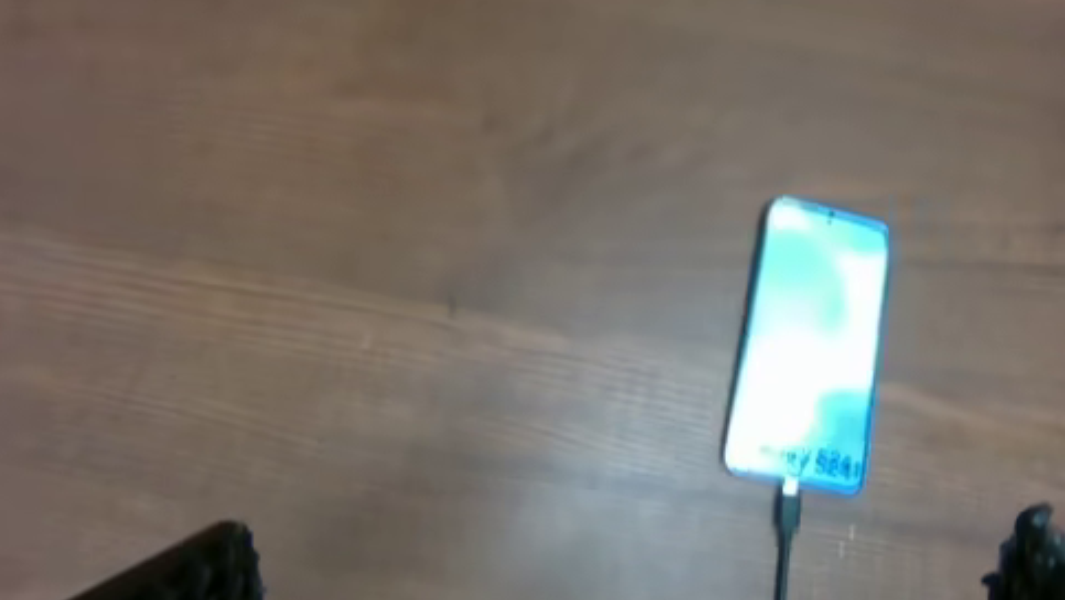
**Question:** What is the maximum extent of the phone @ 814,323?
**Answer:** Somewhere around 156 millimetres.

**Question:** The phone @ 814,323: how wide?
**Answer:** Approximately 76 millimetres.

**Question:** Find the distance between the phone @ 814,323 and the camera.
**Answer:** Estimated at 396 millimetres.

